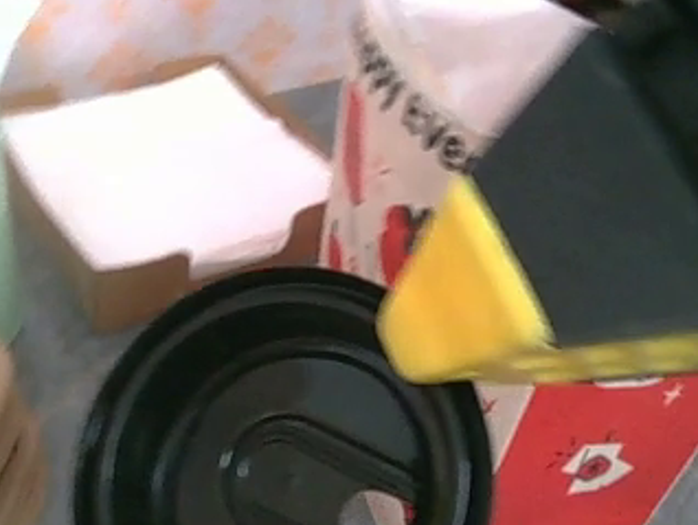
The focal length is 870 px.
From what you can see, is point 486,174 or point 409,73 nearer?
point 486,174

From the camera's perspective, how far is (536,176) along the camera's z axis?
0.494ft

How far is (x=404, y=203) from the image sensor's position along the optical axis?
0.373 metres

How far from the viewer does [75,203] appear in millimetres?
589

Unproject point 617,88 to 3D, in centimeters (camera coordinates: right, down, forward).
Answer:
(4.6, -2.9, 15.0)

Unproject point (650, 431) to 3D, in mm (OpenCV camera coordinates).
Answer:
(129, 73, 369)

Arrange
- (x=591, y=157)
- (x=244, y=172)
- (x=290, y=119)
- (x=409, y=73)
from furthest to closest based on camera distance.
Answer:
(x=290, y=119) > (x=244, y=172) > (x=409, y=73) > (x=591, y=157)

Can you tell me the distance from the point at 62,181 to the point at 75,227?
0.189ft

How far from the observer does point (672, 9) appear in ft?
0.511

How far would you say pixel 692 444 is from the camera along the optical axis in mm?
384

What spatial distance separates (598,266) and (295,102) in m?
0.692

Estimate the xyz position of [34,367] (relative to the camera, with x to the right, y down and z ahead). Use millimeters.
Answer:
(-197, 66, 532)

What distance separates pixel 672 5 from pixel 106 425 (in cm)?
13.5

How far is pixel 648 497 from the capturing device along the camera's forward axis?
40.9 cm

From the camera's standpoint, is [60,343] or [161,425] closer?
[161,425]

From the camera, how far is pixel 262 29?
79.9 cm

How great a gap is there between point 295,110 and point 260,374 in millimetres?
635

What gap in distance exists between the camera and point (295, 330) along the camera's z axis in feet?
0.611

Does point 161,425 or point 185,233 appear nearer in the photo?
point 161,425

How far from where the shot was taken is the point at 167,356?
182mm

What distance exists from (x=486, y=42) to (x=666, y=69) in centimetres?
31.5

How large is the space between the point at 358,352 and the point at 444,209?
0.040m

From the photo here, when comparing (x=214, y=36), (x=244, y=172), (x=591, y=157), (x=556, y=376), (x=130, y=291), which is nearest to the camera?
(x=591, y=157)
